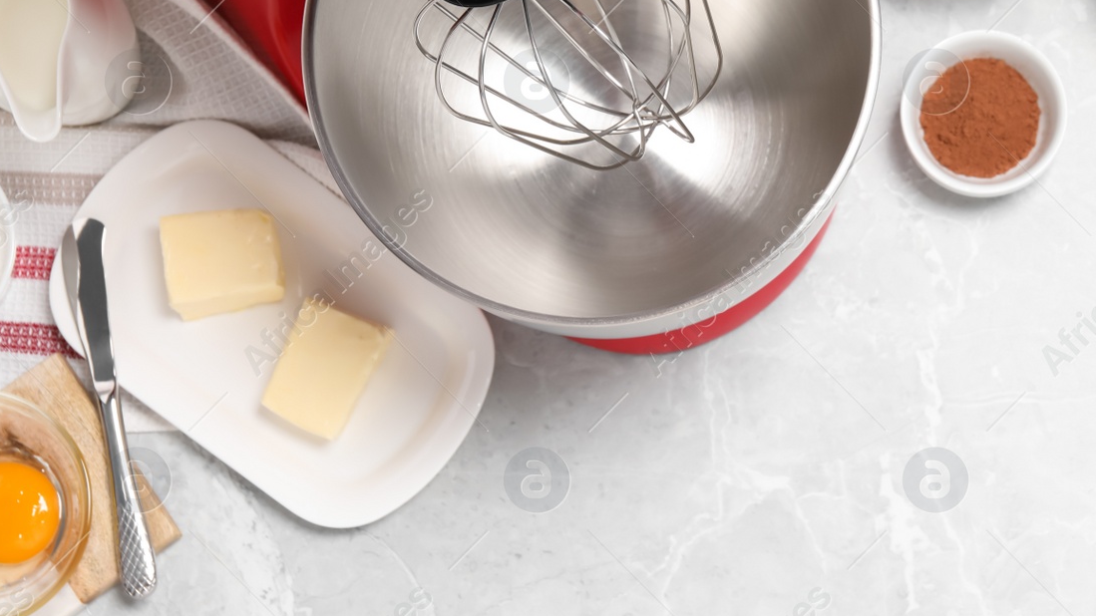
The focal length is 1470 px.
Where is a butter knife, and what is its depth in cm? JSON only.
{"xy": [109, 395], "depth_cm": 67.1}
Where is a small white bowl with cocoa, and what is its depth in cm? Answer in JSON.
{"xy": [983, 114], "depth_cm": 69.0}
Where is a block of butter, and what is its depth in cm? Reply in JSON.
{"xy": [324, 369], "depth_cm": 67.2}
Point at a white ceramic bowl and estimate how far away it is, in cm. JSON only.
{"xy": [1018, 63], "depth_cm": 69.9}
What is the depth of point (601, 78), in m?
0.674
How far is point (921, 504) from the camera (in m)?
0.701
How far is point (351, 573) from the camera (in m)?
0.696
